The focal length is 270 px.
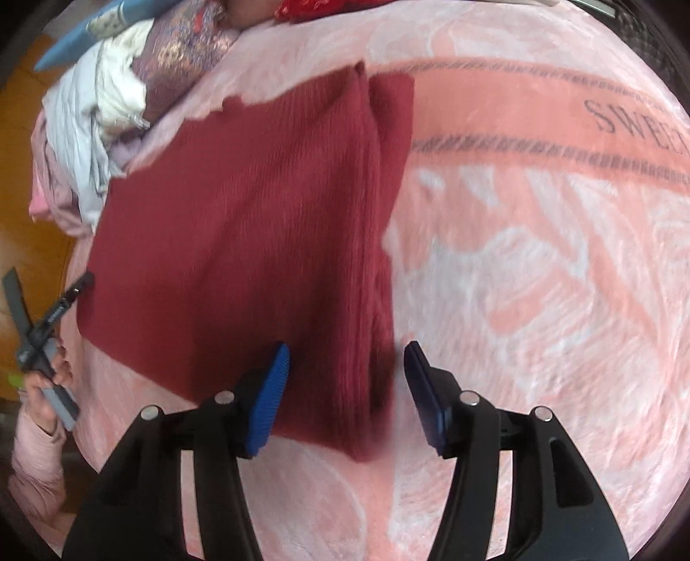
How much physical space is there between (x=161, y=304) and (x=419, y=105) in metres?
0.264

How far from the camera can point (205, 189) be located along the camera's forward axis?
198 mm

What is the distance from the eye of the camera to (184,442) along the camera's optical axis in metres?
0.061

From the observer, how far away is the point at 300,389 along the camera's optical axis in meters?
0.129

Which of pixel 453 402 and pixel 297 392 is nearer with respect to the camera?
pixel 453 402

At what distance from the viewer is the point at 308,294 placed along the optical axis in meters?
0.140

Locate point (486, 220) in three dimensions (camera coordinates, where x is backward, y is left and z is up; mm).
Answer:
(-128, -76, 35)

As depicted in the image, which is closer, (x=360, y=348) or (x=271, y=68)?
(x=360, y=348)

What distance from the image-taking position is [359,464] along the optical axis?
4.64 inches

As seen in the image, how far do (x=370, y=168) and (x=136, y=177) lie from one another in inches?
15.37

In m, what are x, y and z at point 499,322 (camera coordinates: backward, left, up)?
(-0.114, -0.075, -0.019)

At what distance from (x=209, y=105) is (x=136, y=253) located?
0.872 ft

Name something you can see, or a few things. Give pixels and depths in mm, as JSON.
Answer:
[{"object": "pink bed", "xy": [538, 281], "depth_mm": 111}]

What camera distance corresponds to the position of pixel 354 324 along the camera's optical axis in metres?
0.123

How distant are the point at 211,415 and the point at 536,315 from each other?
146 mm

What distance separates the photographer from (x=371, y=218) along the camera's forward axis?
13.3 cm

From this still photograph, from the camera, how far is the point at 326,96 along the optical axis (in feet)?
0.544

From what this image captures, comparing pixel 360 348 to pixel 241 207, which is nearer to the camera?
pixel 360 348
